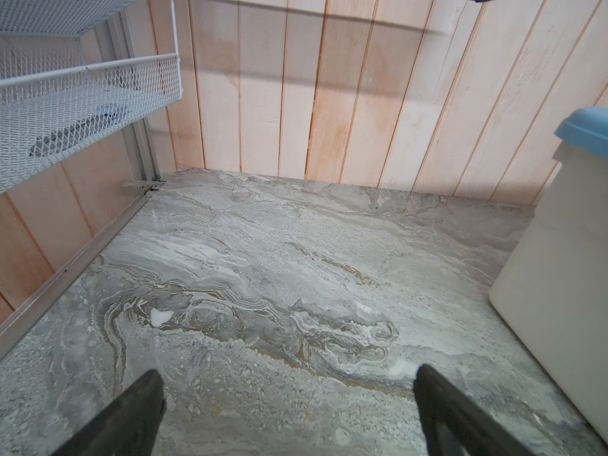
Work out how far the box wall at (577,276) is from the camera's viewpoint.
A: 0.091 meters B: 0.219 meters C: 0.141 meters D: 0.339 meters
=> B
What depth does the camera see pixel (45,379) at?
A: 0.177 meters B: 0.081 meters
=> A
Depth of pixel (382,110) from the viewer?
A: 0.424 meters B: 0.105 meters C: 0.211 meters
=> A
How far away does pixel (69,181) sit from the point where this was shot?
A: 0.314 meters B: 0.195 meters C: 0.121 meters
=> A
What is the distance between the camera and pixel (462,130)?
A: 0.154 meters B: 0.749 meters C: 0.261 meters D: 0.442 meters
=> D
